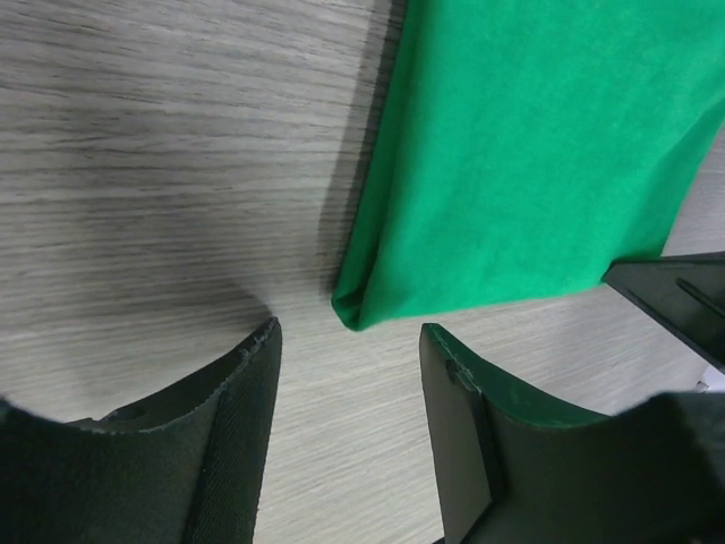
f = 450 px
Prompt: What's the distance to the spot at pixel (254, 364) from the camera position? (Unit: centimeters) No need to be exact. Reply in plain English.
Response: From the lens, the spot at pixel (254, 364) is about 11 cm away.

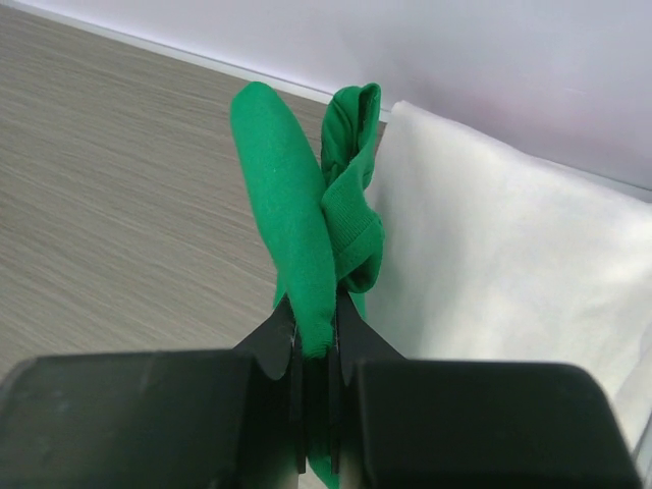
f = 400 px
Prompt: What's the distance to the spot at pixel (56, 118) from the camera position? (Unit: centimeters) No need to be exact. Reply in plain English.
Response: From the lens, the spot at pixel (56, 118) is about 51 cm away.

